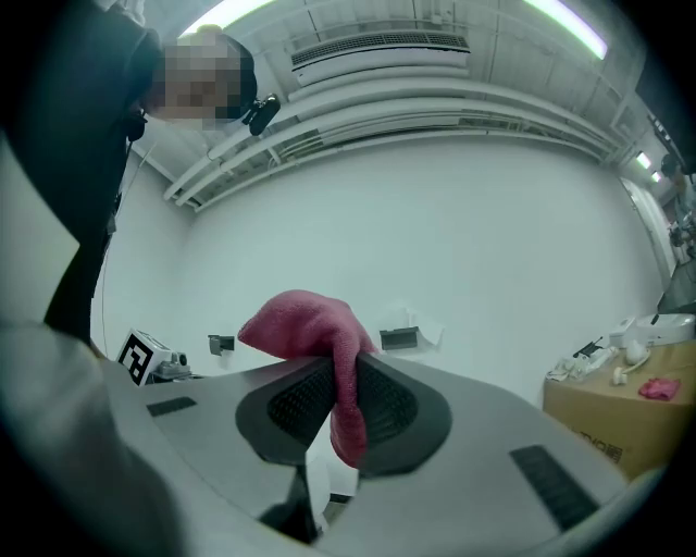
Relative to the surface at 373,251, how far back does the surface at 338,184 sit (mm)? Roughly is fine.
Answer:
202 millimeters.
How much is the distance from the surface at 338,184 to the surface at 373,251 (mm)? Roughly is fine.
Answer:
601 millimeters.
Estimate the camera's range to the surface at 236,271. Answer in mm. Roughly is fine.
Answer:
1082 millimeters.
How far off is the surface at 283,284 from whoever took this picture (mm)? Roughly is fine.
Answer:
960 millimeters.
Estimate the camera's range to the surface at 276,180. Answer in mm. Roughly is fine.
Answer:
1283 millimeters.
